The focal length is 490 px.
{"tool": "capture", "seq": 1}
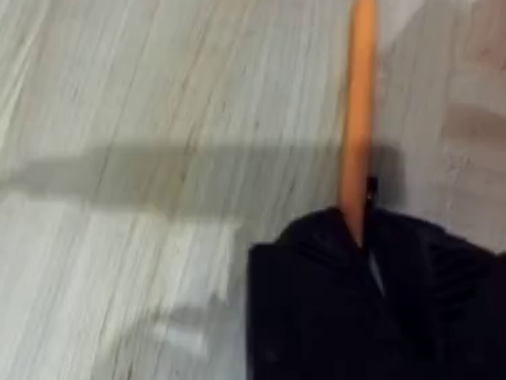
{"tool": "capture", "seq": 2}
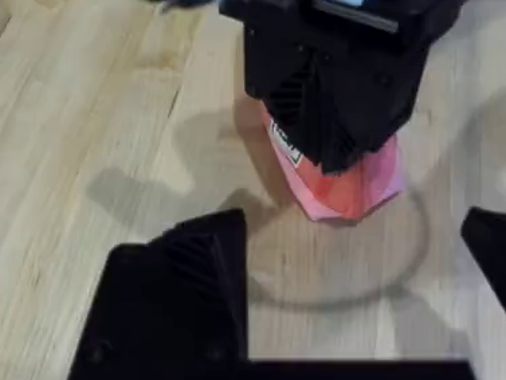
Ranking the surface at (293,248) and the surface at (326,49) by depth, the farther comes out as the surface at (293,248).
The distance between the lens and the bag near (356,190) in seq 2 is 32 centimeters.
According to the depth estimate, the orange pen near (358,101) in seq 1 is 21 centimeters from the camera.
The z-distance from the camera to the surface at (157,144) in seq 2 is 39 centimeters.
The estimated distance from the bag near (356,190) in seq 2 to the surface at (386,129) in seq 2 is 9 centimeters.
